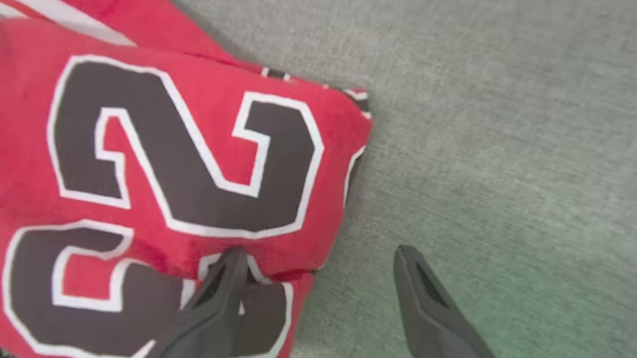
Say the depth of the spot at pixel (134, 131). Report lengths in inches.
3.8 in
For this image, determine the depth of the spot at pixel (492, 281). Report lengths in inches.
4.6 in
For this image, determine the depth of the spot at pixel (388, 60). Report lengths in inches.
5.2 in
